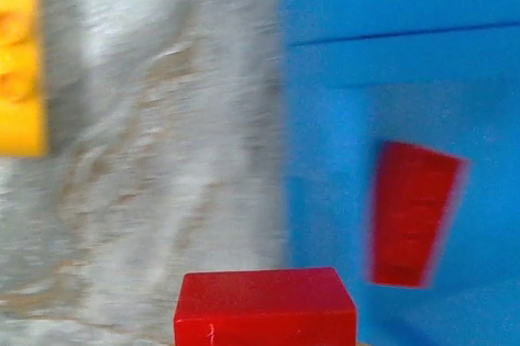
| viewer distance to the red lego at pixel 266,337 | 70 millimeters |
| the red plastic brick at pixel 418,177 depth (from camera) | 186 millimeters |
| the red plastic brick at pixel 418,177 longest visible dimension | 63 millimeters |
